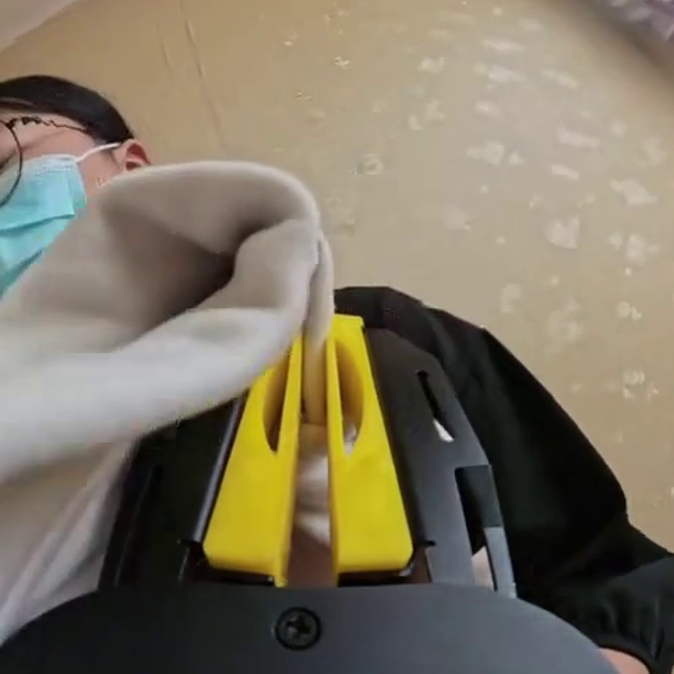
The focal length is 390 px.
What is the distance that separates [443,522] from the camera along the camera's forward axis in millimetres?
69

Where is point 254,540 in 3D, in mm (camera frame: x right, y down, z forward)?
(-14, 37, 65)

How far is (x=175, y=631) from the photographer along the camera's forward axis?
4.4 cm

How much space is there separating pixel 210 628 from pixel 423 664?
1.20 inches

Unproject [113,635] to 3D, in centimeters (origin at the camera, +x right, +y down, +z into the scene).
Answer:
(-3.2, 4.4, 4.2)

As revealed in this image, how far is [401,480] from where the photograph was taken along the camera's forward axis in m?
0.077

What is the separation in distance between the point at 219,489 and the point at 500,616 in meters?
0.056

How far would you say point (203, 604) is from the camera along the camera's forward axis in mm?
48

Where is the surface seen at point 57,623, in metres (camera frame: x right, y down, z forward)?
(-0.042, 0.044, 0.041)

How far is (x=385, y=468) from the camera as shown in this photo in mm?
79

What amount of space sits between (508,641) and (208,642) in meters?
0.043

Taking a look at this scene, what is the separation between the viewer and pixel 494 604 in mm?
50

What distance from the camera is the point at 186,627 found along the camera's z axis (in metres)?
0.045

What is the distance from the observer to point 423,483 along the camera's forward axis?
76 mm

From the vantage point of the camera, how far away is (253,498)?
7.2cm
